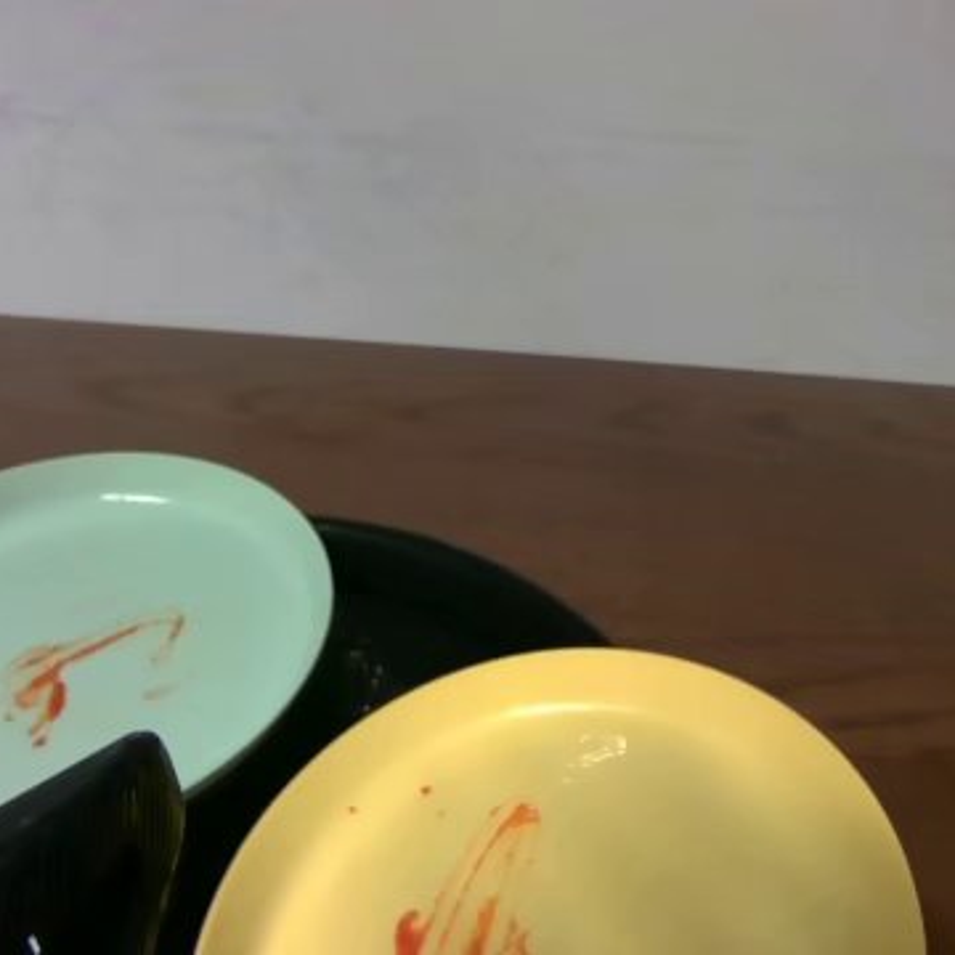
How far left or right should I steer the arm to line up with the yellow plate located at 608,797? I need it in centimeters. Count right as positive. 1.0
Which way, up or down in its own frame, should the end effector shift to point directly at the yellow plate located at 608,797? down
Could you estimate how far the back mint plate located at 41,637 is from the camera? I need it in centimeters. 31.6
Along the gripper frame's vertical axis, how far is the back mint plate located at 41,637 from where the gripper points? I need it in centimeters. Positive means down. 11.5
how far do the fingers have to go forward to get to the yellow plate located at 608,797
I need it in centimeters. 13.3
